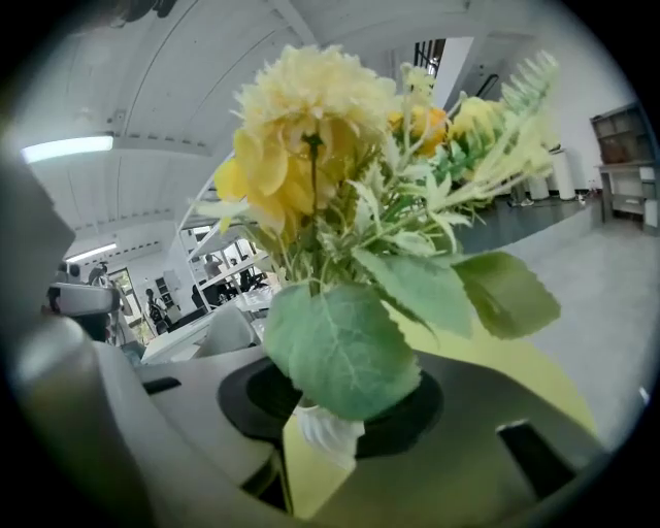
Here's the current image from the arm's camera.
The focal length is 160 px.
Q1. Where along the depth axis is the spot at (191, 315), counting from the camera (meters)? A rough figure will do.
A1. About 1.00 m from the camera.

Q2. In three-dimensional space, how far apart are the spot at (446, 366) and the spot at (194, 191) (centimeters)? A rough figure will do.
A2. About 359 cm.

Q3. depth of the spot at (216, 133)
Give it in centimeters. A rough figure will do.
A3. 148 cm, roughly.

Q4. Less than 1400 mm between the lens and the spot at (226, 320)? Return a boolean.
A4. true

